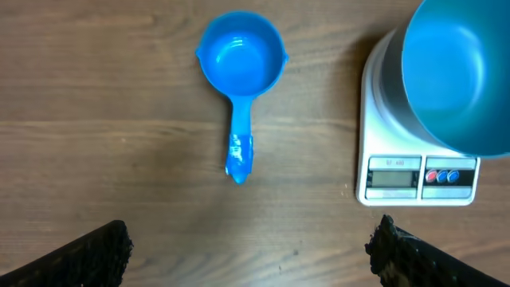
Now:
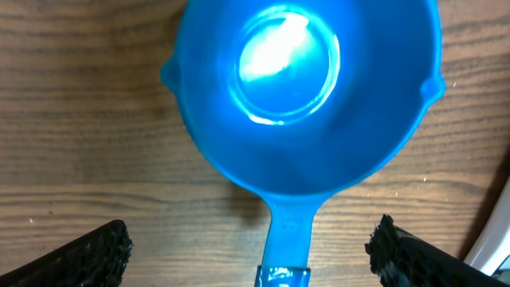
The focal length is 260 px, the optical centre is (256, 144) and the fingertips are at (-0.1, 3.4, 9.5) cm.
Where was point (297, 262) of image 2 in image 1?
[246, 132]
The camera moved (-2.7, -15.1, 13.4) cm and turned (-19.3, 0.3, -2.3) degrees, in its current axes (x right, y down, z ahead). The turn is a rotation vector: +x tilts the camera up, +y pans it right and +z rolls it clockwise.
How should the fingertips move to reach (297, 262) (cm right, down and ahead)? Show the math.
Same point in image 1: (246, 132)
Lens distortion: small
Corrected for the turn = (246, 132) rotated by (19.3, -0.3, 2.3) degrees = (246, 39)
Disparity in y = 39 − 262 = -223 px
Pixels from centre = 39 − 144 = -105 px
Depth = (focal length × move down − pixels from centre × move ahead) ÷ disparity = (260 × (-15.1) − (-105) × 13.4) ÷ (-223) = (-3926 − (-1407)) ÷ (-223) = -2519 ÷ (-223) = 11.3 cm
Right of the camera = (x − centre x) × depth ÷ focal length = (297 − 256) × 11.3 ÷ 260 = 1.8 cm
Down from the camera = (y − centre y) × depth ÷ focal length = (262 − 144) × 11.3 ÷ 260 = 5.1 cm
Offset = (right, down, depth) − fingertips = (1.8, 5.1, 11.3) − (-0.1, 3.4, 9.5) = (1.9, 1.7, 1.8) cm
Would closing now pinch that exact spot? no
